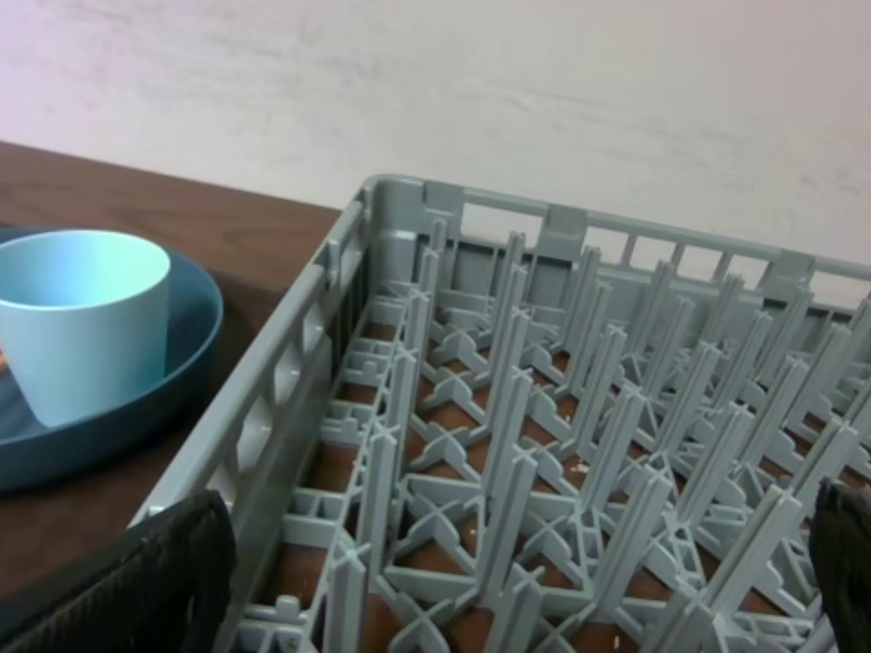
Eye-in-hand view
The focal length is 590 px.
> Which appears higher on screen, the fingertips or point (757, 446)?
In the image, point (757, 446) appears higher than the fingertips.
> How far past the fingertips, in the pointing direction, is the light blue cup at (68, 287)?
Roughly 8.1 in ahead of the tips.
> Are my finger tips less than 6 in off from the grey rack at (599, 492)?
No.
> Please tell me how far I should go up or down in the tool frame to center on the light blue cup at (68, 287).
Move the gripper 1.4 in down.
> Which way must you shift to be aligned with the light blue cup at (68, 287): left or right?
Left for the light blue cup at (68, 287).
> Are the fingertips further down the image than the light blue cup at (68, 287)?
Yes.
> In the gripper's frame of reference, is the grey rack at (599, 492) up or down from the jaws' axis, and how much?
Shift 5.2 in down.
